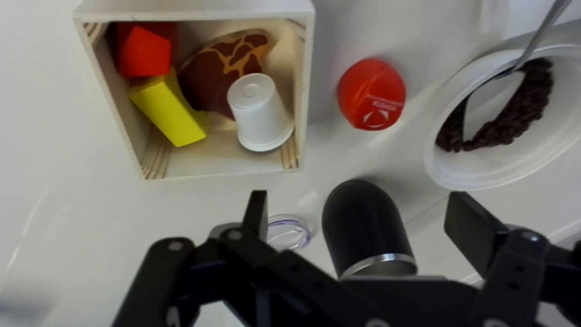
<question>Point to a white bowl, then give the depth in centimeters.</question>
<answer><438, 159>, 32.8 centimeters</answer>
<question>Give a pixel on a black tumbler, and its distance along the optical axis in centimeters.</question>
<answer><365, 222>, 33.8 centimeters</answer>
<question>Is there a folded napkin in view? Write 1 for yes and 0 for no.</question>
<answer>0</answer>
<question>Which of the spot at <51, 31> or the spot at <271, 264> is the shorter distance from the camera?</question>
<answer>the spot at <271, 264></answer>
<question>From where the camera stands, is the spot at <25, 27> or the spot at <543, 218> closer?</question>
<answer>the spot at <25, 27></answer>
